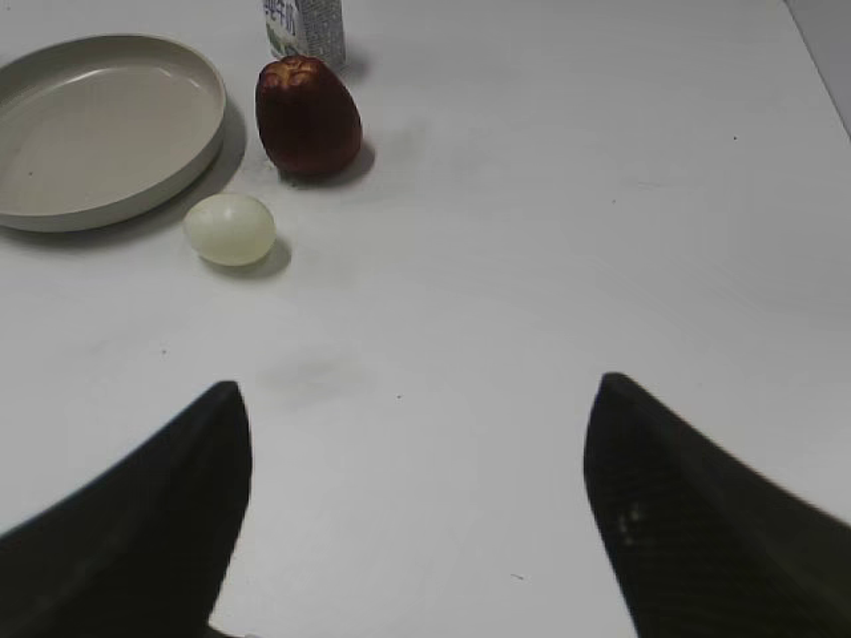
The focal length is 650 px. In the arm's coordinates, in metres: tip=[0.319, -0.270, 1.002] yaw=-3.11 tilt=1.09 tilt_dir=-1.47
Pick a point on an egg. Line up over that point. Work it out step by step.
Egg: pixel (229, 229)
Spot straight below the gripper: below the picture
Gap right in the picture ~ -0.125 m
Gap up in the picture ~ 0.208 m
Picture right, in the arm's axes = (cos(yaw), sin(yaw)) = (cos(-3.11), sin(-3.11)) = (-1.000, -0.032)
Picture up, in the arm's axes = (-sin(yaw), cos(yaw)) = (0.032, -1.000)
Move = gap right * picture right + gap up * picture up = -0.125 * (-1.000, -0.032) + 0.208 * (0.032, -1.000) = (0.132, -0.204) m
Target = tip + move = (0.319, -0.270) + (0.132, -0.204) = (0.451, -0.474) m
Distance to move = sqrt(0.132**2 + (-0.204)**2) = 0.243 m
Lined up before the move (within 0.02 m)? 0.243 >= 0.02, so no
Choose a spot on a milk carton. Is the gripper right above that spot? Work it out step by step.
Milk carton: pixel (306, 28)
Spot straight below the gripper: below the picture
Gap right in the picture ~ -0.097 m
Gap up in the picture ~ 0.401 m
Picture right, in the arm's axes = (cos(yaw), sin(yaw)) = (cos(-3.11), sin(-3.11)) = (-1.000, -0.032)
Picture up, in the arm's axes = (-sin(yaw), cos(yaw)) = (0.032, -1.000)
Move = gap right * picture right + gap up * picture up = -0.097 * (-1.000, -0.032) + 0.401 * (0.032, -1.000) = (0.110, -0.398) m
Target = tip + move = (0.319, -0.270) + (0.110, -0.398) = (0.429, -0.668) m
Distance to move = sqrt(0.110**2 + (-0.398)**2) = 0.413 m
Lined up (within 0.02 m)? 0.413 >= 0.02, so no
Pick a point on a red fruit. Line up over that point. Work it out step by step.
Red fruit: pixel (309, 114)
Spot straight below the gripper: below the picture
Gap right in the picture ~ -0.083 m
Gap up in the picture ~ 0.287 m
Picture right, in the arm's axes = (cos(yaw), sin(yaw)) = (cos(-3.11), sin(-3.11)) = (-1.000, -0.032)
Picture up, in the arm's axes = (-sin(yaw), cos(yaw)) = (0.032, -1.000)
Move = gap right * picture right + gap up * picture up = -0.083 * (-1.000, -0.032) + 0.287 * (0.032, -1.000) = (0.092, -0.284) m
Target = tip + move = (0.319, -0.270) + (0.092, -0.284) = (0.411, -0.554) m
Distance to move = sqrt(0.092**2 + (-0.284)**2) = 0.299 m
Lined up before the move (within 0.02 m)? 0.299 >= 0.02, so no
